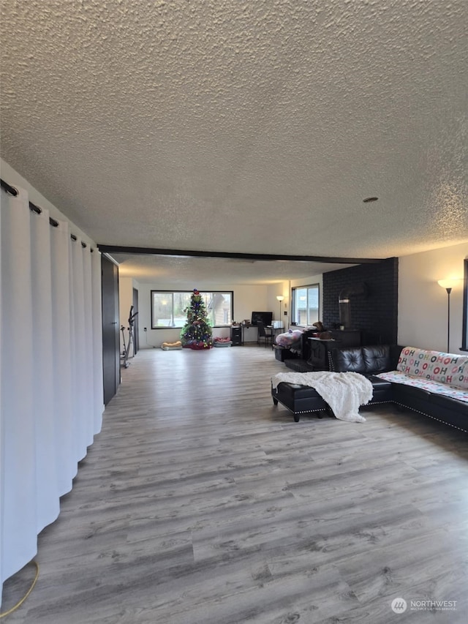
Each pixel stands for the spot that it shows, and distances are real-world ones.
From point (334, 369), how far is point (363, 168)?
3.22m

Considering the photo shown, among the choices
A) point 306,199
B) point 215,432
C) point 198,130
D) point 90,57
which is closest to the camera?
point 90,57

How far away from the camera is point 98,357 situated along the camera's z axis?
305 centimetres

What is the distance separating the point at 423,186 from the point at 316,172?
90cm

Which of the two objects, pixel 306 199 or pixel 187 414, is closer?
pixel 306 199

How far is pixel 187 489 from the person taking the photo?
6.90 feet

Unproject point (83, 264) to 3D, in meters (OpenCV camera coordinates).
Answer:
(-1.52, -0.48, 2.64)

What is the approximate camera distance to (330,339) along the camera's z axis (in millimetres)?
5473

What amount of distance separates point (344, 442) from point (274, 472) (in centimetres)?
96

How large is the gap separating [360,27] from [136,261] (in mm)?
4920

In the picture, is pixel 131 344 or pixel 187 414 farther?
pixel 131 344

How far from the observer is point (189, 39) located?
826 millimetres

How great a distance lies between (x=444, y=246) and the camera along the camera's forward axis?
3.97 metres

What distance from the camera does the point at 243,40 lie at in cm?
84

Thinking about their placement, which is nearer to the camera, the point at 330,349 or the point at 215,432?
the point at 215,432

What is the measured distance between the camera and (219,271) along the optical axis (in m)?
6.45

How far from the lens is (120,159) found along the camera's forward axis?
154cm

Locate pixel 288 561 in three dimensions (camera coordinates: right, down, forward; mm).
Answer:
(315, 1441, 1502)

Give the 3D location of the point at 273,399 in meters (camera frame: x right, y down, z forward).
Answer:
(0.60, 1.34, 4.01)

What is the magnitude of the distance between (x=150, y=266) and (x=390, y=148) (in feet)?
16.6

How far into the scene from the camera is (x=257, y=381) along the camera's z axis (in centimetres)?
523

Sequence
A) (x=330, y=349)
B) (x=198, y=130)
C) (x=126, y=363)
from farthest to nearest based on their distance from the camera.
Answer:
(x=126, y=363)
(x=330, y=349)
(x=198, y=130)

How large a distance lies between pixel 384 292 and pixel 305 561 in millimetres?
4747
